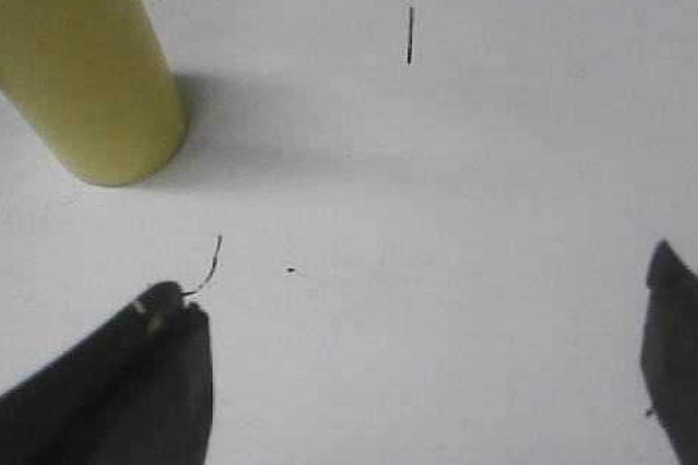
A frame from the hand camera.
Prompt: What is the remaining forward travel for the fingers to reach the bottle? I need it in millimetres. No need to be exact.
Response: 130 mm

Prompt: By how much, and which way, is the bottle off to the side of the gripper? I need it in millimetres. No need to be exact.
Response: Left 119 mm

Prompt: Find how much the bottle is above or below the end effector axis, per the wrist camera. I need it in millimetres. No need to be exact.
Response: Up 28 mm

